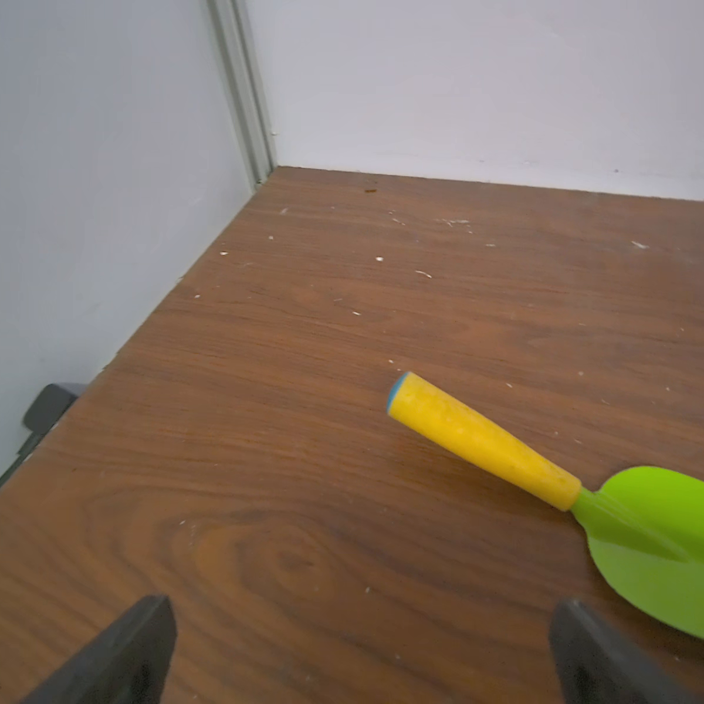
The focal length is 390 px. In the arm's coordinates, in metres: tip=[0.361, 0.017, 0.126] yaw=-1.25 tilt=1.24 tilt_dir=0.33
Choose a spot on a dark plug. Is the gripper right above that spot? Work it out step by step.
Dark plug: pixel (51, 406)
Where the gripper would land: (364, 684)
Error right in the picture ~ -0.221 m
Error up in the picture ~ 0.156 m
Picture right, in the arm's axes = (cos(yaw), sin(yaw)) = (cos(-1.25), sin(-1.25)) = (0.315, -0.949)
Picture up, in the arm's axes = (-sin(yaw), cos(yaw)) = (0.949, 0.315)
Move = error right * picture right + error up * picture up = -0.221 * (0.315, -0.949) + 0.156 * (0.949, 0.315) = (0.078, 0.259) m
New position = tip + move = (0.361, 0.017) + (0.078, 0.259) = (0.439, 0.276) m
Length of the move = sqrt(0.078**2 + 0.259**2) = 0.270 m
Lined up (within 0.02 m)? 0.270 >= 0.02, so no
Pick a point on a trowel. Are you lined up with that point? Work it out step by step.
Trowel: pixel (646, 536)
Where the gripper would land: (364, 684)
Error right in the picture ~ 0.139 m
Error up in the picture ~ 0.053 m
Picture right, in the arm's axes = (cos(yaw), sin(yaw)) = (cos(-1.25), sin(-1.25)) = (0.315, -0.949)
Picture up, in the arm's axes = (-sin(yaw), cos(yaw)) = (0.949, 0.315)
Move = error right * picture right + error up * picture up = 0.139 * (0.315, -0.949) + 0.053 * (0.949, 0.315) = (0.094, -0.115) m
New position = tip + move = (0.361, 0.017) + (0.094, -0.115) = (0.455, -0.098) m
Length of the move = sqrt(0.094**2 + (-0.115)**2) = 0.149 m
Lined up (within 0.02 m)? 0.149 >= 0.02, so no
